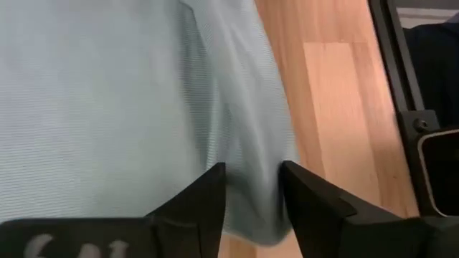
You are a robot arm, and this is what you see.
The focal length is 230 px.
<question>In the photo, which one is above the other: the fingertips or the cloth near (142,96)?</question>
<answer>the cloth near (142,96)</answer>
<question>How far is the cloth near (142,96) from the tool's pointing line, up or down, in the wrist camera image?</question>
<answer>up: 3.0cm</answer>
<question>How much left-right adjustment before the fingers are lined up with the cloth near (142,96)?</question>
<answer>left: 5.9cm</answer>
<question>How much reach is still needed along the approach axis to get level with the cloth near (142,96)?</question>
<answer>2.8cm</answer>
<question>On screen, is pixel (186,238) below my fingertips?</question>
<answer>yes</answer>
